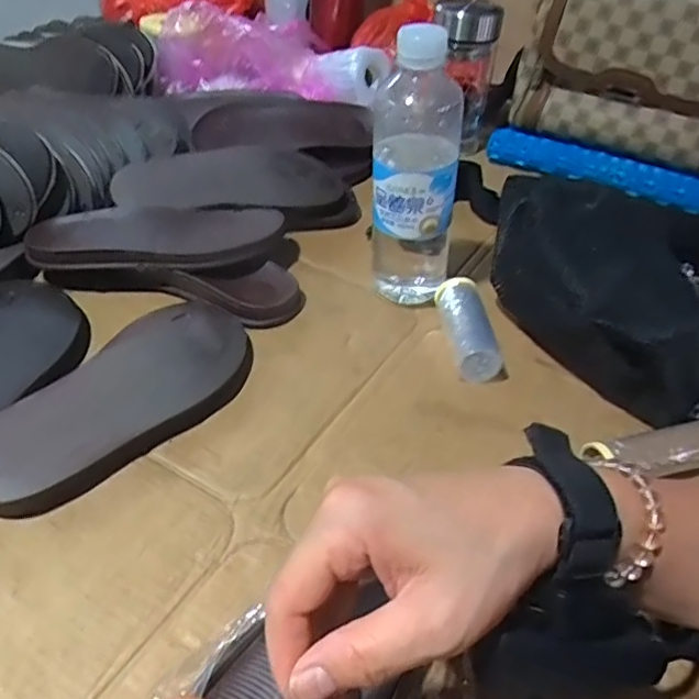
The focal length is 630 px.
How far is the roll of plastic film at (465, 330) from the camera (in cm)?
49.3
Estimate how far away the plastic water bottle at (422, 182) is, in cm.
48.0
